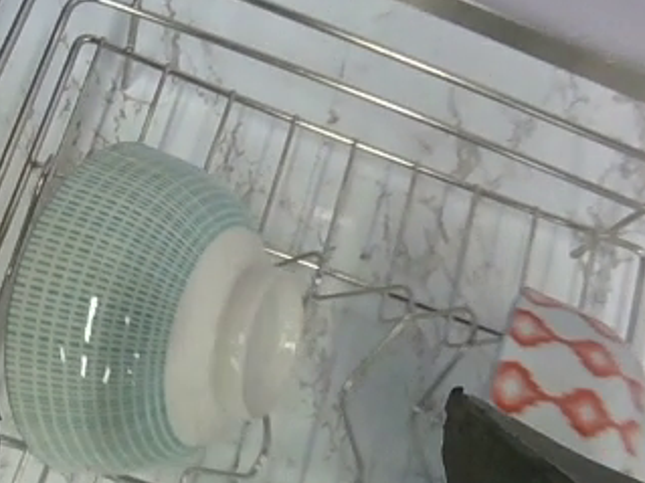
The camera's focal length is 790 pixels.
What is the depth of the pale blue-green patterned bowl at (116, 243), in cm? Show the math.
Actual size ≈ 10.1 cm
Edge pixels: (77, 469), (158, 152)
Apparent size = sqrt((158 - 77)^2 + (469 - 152)^2) = 327 px
Depth = focal length * actual size / apparent size = 790 * 10.1 / 327 = 24.4 cm
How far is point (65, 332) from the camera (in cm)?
22.0
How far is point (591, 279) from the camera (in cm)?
39.0
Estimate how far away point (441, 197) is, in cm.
38.4
